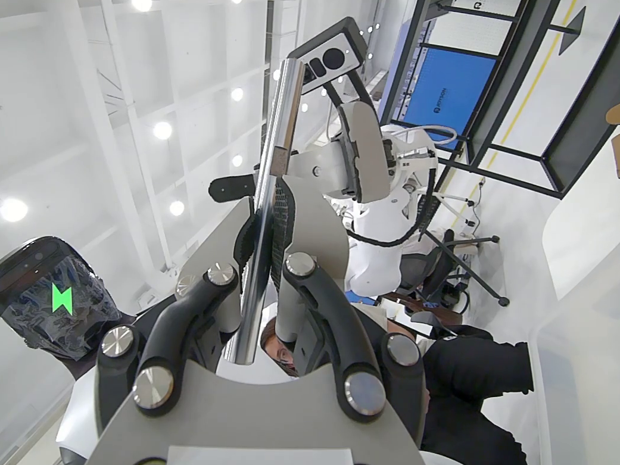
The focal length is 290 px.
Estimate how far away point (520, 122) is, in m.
2.444
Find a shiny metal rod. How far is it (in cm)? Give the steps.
Position in the image: (277, 147)
Opposite edges: (237, 363), (294, 59)
Span in the image = sqrt((294 - 237)**2 + (363 - 59)**2) = 309 px
True span ~ 13.3 cm
Depth = focal length * true span / span in the image = 290 * 13.3 / 309 = 12.5 cm
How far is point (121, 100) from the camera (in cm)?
326.2
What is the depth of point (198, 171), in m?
4.331
